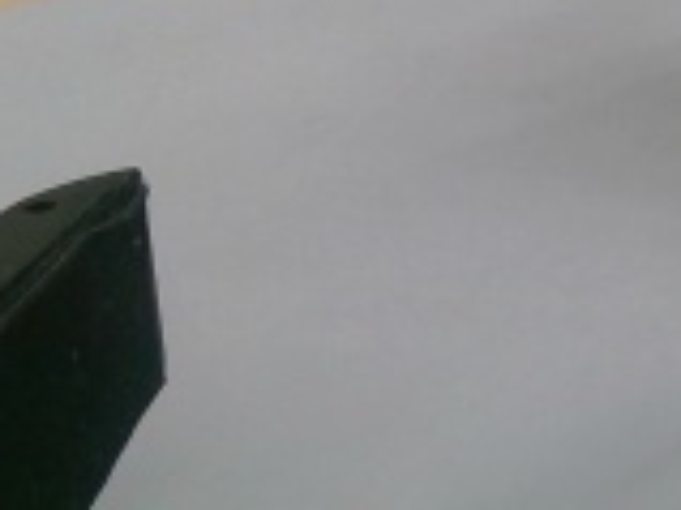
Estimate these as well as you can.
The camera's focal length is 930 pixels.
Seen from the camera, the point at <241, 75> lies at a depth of 32.7 cm.
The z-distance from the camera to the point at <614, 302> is 24.3 cm.
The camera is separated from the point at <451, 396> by 21.9 cm.
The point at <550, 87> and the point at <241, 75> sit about 10.9 cm from each other.
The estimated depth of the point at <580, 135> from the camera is 30.4 cm.
